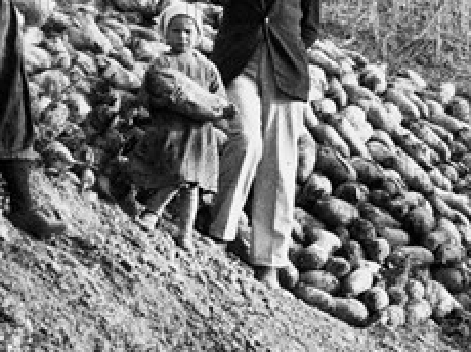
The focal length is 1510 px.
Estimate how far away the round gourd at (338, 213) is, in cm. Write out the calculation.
Opposite edges: (319, 199), (348, 227)
Actual span ≈ 18.0 cm
Span in pixels = sqrt((348 - 319)^2 + (227 - 199)^2) = 40 px
Depth = focal length * actual span / span in pixels = 1510 * 18.0 / 40 = 679.5 cm
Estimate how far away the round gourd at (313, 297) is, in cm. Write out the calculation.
Opposite edges: (293, 288), (333, 308)
Actual span ≈ 18.3 cm
Span in pixels = sqrt((333 - 293)^2 + (308 - 288)^2) = 45 px
Depth = focal length * actual span / span in pixels = 1510 * 18.3 / 45 = 614.1 cm
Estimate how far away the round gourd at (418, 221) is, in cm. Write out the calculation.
Opposite edges: (420, 203), (420, 240)
Actual span ≈ 17.3 cm
Span in pixels = 240 - 203 = 37 px
Depth = focal length * actual span / span in pixels = 1510 * 17.3 / 37 = 706.0 cm
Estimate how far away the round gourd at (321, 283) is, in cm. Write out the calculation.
Opposite edges: (299, 276), (340, 284)
Actual span ≈ 17.2 cm
Span in pixels = sqrt((340 - 299)^2 + (284 - 276)^2) = 42 px
Depth = focal length * actual span / span in pixels = 1510 * 17.2 / 42 = 618.4 cm
